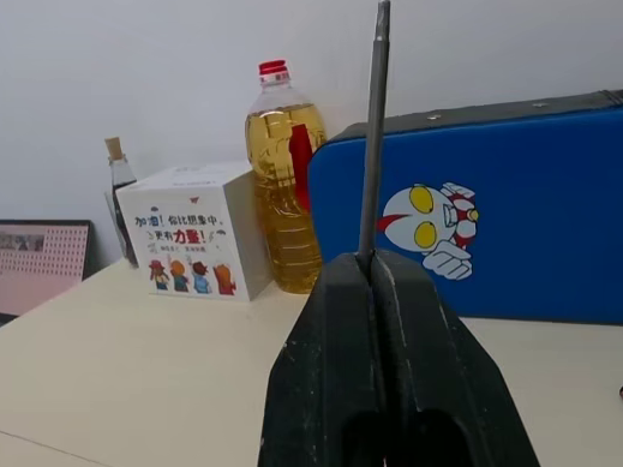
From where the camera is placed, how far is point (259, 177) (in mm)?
549

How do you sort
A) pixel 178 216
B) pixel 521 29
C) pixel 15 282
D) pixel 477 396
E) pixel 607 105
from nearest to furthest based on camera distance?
pixel 477 396 → pixel 607 105 → pixel 521 29 → pixel 178 216 → pixel 15 282

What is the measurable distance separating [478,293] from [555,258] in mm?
75

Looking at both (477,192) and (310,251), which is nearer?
(477,192)

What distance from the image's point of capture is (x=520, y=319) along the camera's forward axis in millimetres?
438

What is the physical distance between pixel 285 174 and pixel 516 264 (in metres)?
0.256

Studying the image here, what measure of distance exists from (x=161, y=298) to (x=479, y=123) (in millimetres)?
451

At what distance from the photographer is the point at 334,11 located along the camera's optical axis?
534 mm

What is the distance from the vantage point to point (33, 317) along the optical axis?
2.130 ft

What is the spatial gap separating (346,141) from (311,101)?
6.55 inches

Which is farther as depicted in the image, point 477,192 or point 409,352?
point 477,192

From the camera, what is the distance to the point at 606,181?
0.360 meters

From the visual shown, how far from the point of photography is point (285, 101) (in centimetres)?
52.6

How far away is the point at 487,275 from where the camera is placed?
42.9cm

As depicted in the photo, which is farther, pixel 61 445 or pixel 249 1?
pixel 249 1

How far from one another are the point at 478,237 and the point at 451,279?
5.0 centimetres

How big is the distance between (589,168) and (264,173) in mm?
324

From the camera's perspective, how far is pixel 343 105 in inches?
22.28

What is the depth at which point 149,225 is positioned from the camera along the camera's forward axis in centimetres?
59.2

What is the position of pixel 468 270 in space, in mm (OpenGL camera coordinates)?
(145, -34, -435)

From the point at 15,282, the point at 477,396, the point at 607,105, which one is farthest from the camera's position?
the point at 15,282

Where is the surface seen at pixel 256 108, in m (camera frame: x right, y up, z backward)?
(-0.062, 0.142, -0.536)

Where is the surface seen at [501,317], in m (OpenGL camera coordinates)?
(0.178, -0.079, -0.442)
